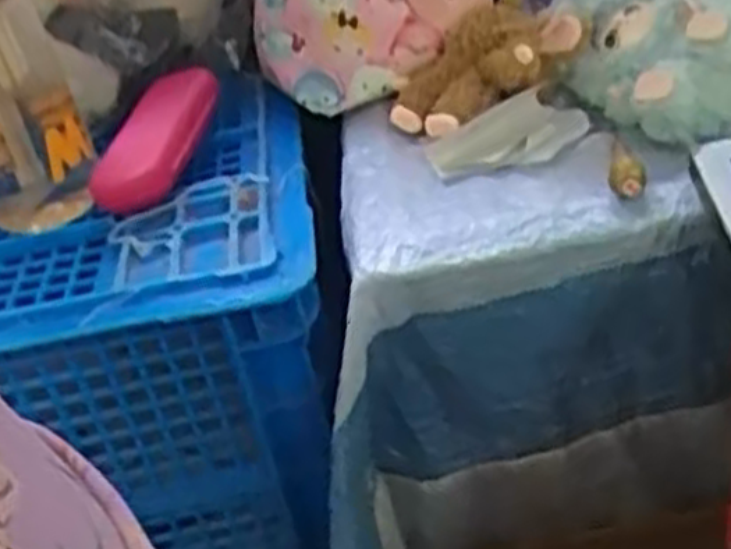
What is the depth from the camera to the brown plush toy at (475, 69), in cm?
70.5
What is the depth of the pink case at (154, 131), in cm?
67.9
